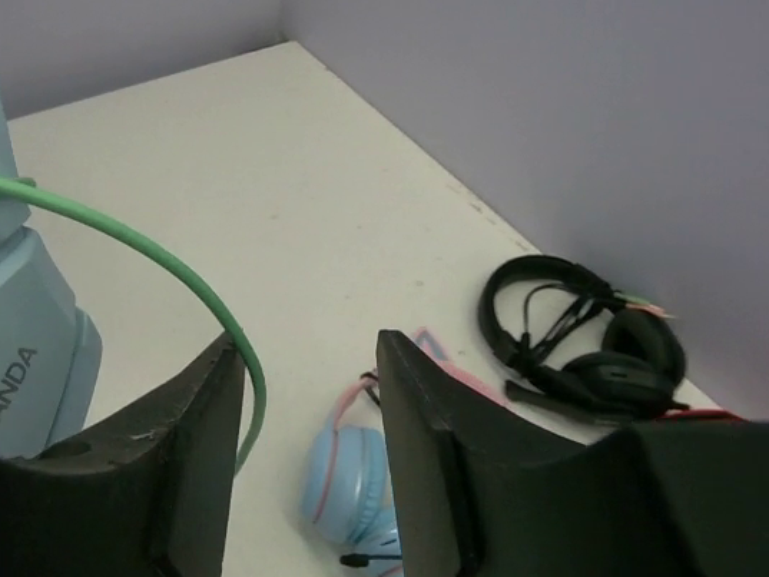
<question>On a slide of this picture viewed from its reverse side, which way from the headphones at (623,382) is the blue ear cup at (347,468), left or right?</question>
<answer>Right.</answer>
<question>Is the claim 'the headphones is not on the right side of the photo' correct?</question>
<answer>No.</answer>
